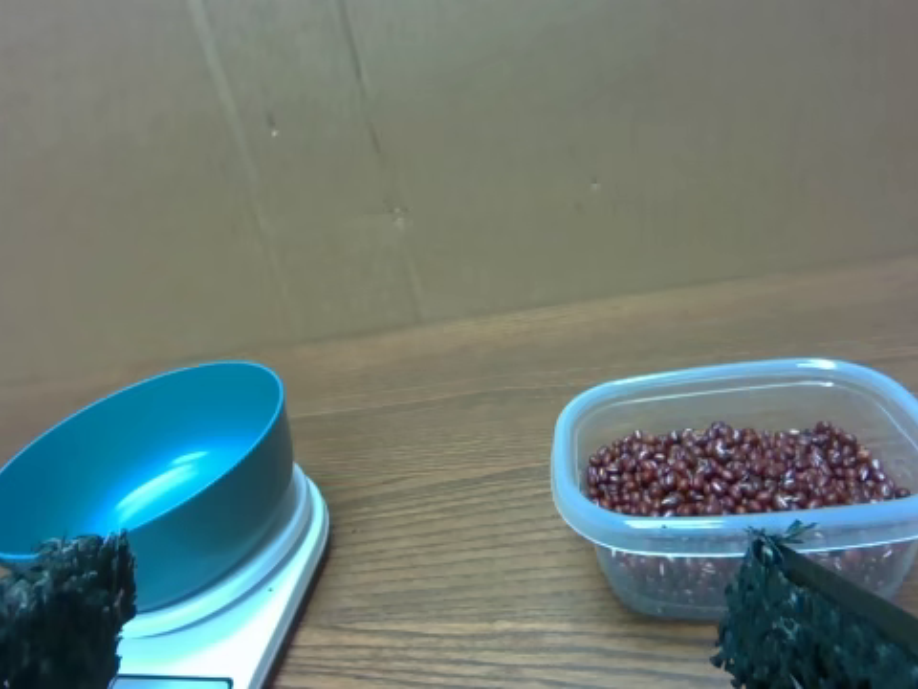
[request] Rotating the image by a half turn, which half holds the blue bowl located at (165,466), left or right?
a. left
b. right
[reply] b
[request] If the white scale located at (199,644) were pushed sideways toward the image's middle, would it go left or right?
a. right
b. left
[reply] a
